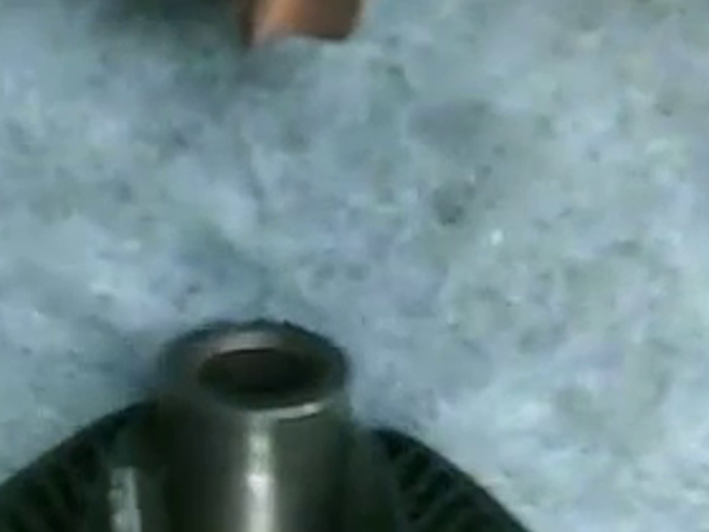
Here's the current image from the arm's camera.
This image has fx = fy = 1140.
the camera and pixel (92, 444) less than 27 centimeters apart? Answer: yep
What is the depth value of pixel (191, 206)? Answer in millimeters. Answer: roughly 107 millimeters
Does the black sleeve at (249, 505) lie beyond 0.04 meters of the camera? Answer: yep
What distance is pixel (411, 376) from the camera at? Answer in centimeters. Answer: roughly 11.6 centimeters
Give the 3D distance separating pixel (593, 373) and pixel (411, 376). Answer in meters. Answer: roughly 0.018 meters
